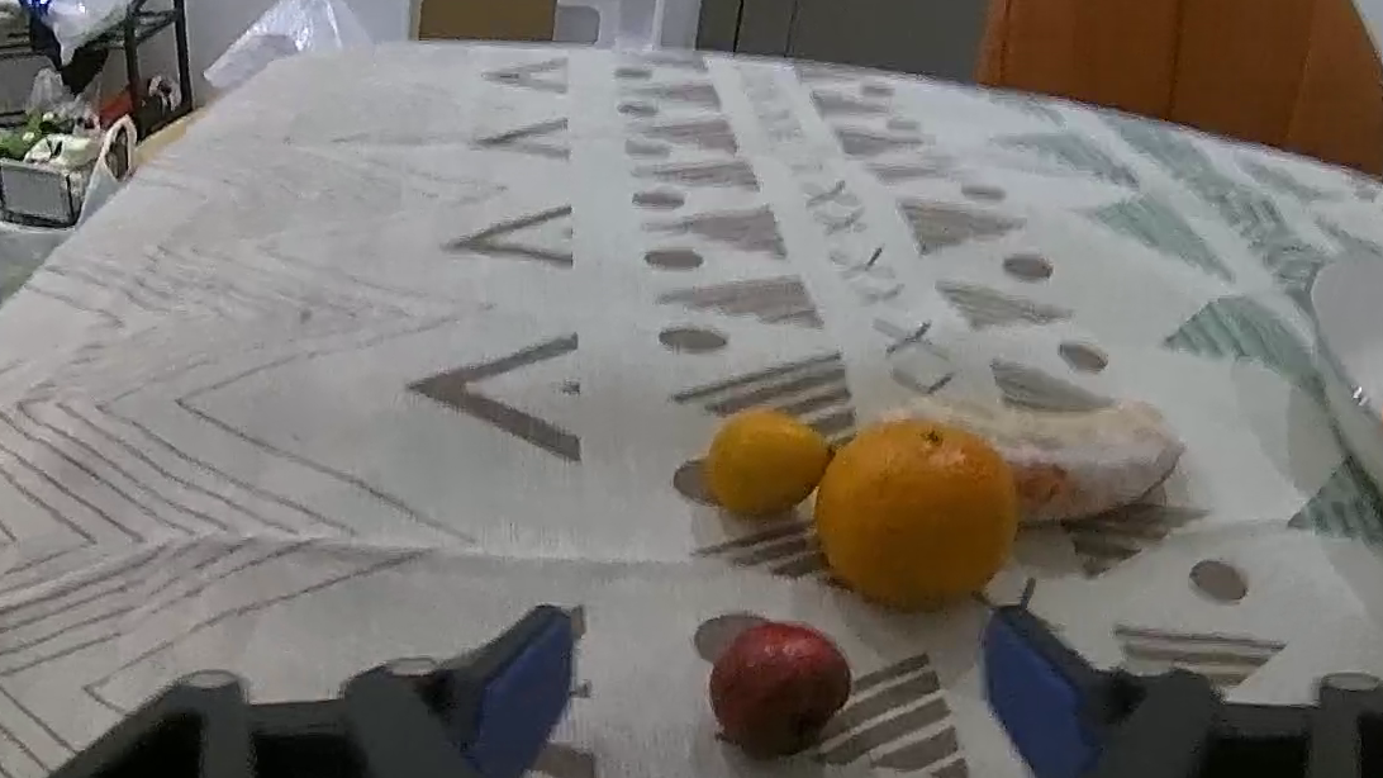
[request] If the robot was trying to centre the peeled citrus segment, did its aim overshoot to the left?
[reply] Yes.
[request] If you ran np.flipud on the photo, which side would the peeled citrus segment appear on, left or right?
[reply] Right.
